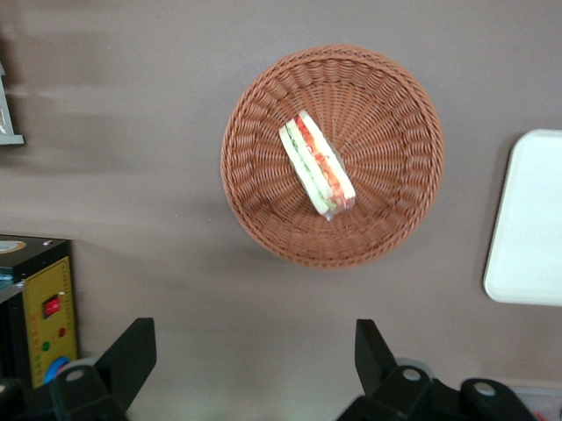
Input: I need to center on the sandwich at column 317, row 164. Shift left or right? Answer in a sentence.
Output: In the photo, the sandwich at column 317, row 164 is found to the right of the gripper.
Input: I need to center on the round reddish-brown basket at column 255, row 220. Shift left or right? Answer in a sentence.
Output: In the photo, the round reddish-brown basket at column 255, row 220 is found to the left of the gripper.
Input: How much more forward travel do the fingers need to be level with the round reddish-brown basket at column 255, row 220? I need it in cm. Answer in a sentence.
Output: In the pointing direction, the distance still to close between the jaws and the round reddish-brown basket at column 255, row 220 is 32.1 centimeters.
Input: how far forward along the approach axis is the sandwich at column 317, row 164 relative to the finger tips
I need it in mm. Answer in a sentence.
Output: Looking down the gripper's axis, the fingertips are behind the sandwich at column 317, row 164 by 265 millimeters.
